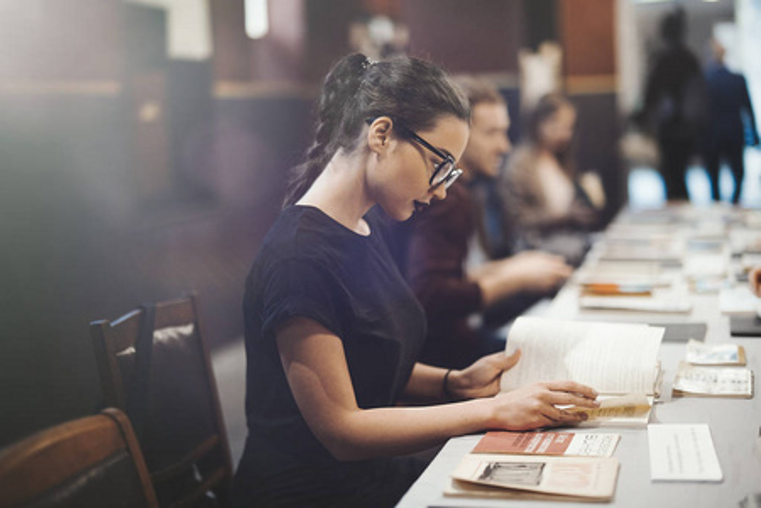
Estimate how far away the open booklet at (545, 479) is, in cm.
113.2
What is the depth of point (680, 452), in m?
1.21
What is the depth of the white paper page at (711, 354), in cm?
170.2
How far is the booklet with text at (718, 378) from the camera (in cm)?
153.7
